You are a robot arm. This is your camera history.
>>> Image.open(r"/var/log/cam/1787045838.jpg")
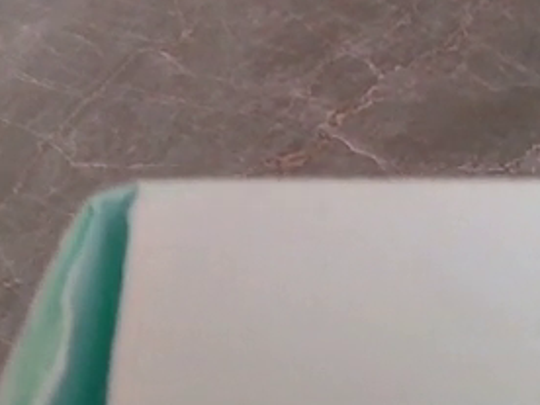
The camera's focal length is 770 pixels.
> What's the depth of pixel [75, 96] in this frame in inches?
8.8 inches.
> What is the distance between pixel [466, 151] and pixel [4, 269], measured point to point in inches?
5.0 inches.
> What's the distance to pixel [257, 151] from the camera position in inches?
8.3 inches.
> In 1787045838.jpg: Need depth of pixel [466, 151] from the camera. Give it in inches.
8.6 inches.
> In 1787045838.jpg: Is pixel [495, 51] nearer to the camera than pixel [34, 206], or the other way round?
Pixel [34, 206].
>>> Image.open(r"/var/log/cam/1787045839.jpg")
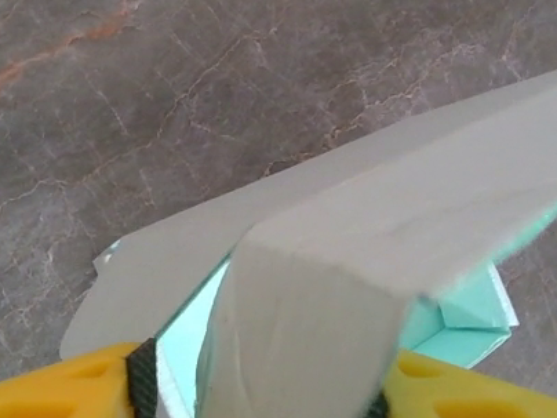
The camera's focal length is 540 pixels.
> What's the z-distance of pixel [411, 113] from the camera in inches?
11.7 inches.
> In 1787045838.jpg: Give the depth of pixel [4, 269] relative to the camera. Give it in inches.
7.0 inches.
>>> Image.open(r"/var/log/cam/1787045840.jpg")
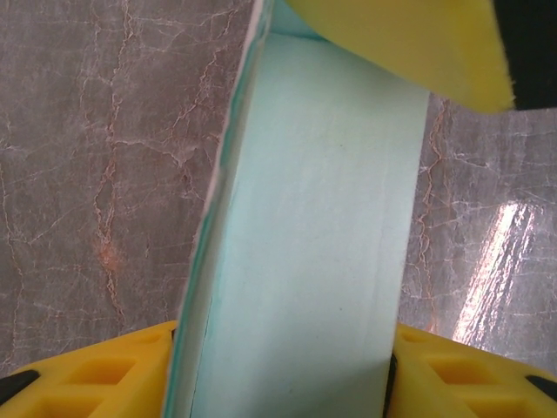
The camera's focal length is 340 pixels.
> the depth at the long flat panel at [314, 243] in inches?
2.6 inches.
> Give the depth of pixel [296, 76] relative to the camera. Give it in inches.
2.6 inches.
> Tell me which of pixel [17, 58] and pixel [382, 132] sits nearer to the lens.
Pixel [382, 132].
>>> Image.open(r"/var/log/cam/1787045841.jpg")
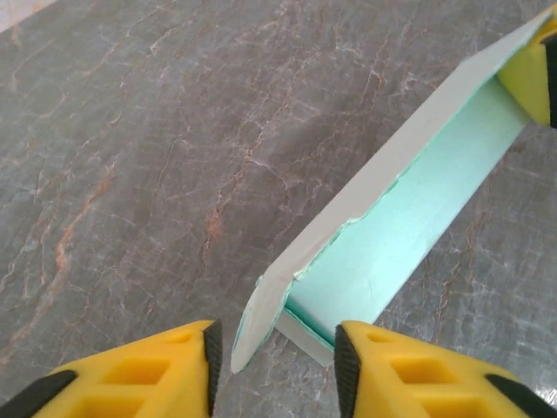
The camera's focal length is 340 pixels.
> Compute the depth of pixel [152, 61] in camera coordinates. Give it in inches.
13.0 inches.
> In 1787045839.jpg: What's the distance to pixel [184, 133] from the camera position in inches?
9.3 inches.
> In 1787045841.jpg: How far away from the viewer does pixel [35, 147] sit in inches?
11.6 inches.
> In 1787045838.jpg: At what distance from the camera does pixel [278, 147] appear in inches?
8.4 inches.
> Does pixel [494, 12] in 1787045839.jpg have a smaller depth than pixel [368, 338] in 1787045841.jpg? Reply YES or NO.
NO.
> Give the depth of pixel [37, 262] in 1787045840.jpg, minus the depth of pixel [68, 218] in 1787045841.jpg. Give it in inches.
-3.1 inches.
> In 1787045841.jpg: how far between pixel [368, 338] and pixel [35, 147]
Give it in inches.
12.8 inches.
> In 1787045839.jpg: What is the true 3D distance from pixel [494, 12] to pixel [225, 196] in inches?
8.9 inches.
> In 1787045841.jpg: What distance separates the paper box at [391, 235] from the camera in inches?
5.4 inches.
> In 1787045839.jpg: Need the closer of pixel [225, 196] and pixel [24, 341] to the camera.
Pixel [24, 341].
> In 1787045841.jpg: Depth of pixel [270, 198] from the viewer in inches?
10.1 inches.
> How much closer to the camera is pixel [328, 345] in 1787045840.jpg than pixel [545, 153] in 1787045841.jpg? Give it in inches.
7.6 inches.
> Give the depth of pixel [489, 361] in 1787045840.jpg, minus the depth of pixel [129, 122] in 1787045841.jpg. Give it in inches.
-9.1 inches.
